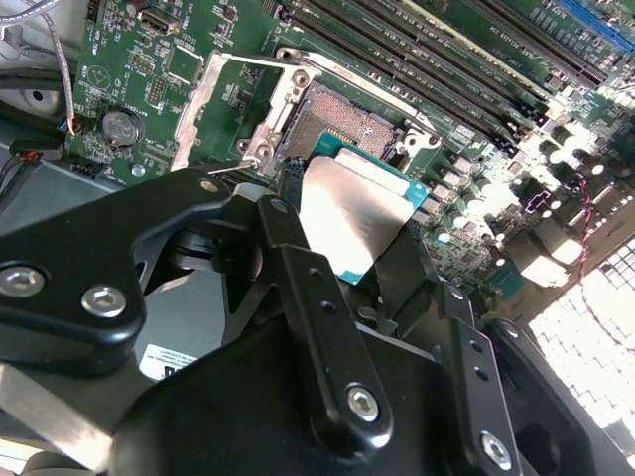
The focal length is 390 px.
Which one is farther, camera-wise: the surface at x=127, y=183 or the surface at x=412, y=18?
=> the surface at x=127, y=183
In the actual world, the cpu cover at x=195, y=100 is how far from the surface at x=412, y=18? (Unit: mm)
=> 111 mm
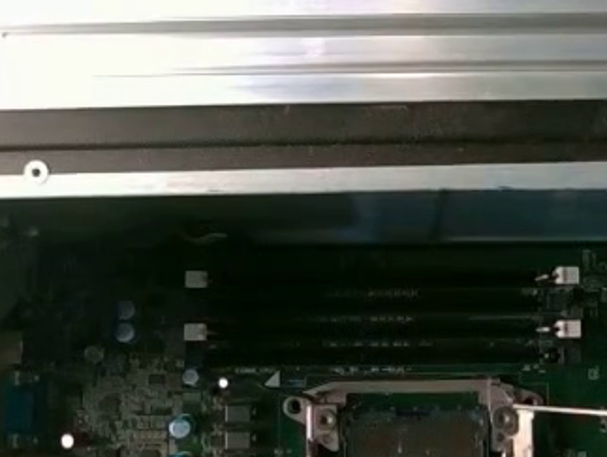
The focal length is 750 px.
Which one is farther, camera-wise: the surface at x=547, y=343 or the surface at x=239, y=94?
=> the surface at x=239, y=94
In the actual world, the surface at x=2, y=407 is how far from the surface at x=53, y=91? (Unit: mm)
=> 137 mm
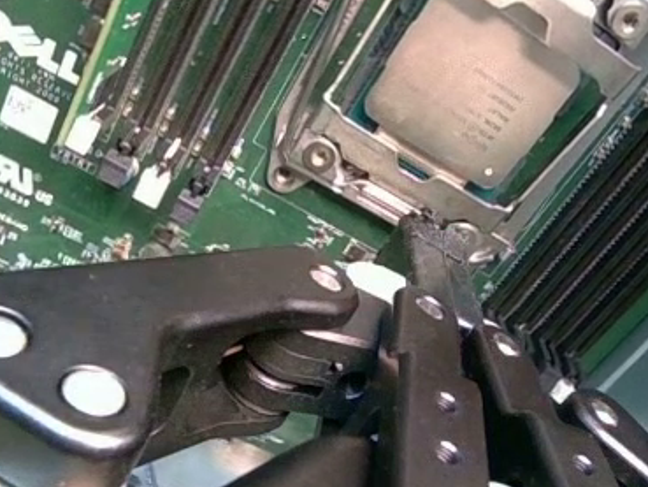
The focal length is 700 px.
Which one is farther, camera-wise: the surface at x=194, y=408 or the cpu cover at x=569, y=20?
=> the cpu cover at x=569, y=20
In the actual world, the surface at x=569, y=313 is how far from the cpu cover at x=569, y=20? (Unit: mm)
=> 90 mm
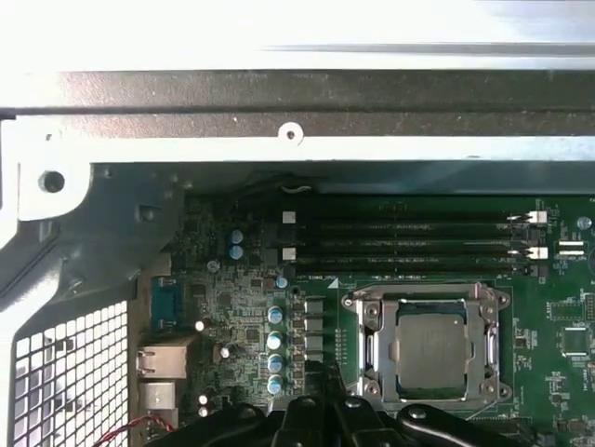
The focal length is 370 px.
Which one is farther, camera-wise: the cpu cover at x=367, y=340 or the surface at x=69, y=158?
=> the cpu cover at x=367, y=340
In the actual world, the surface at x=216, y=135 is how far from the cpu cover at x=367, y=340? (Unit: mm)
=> 175 mm
